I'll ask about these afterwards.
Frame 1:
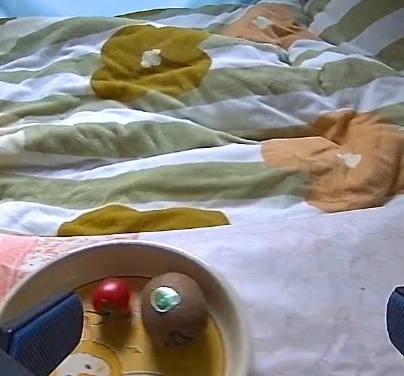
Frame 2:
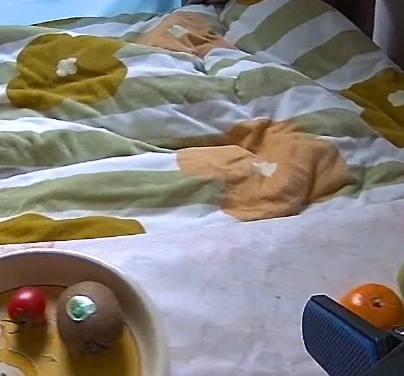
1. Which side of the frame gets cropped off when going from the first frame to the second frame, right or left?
Left
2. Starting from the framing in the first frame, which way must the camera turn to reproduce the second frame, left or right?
Right
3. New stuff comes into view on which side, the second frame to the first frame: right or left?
Left
